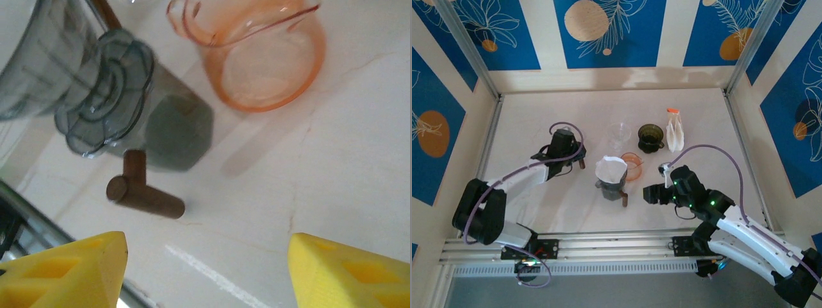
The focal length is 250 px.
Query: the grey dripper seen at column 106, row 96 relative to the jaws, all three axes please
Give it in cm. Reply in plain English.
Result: Looks like 6.8 cm left, 3.1 cm up and 9.9 cm forward.
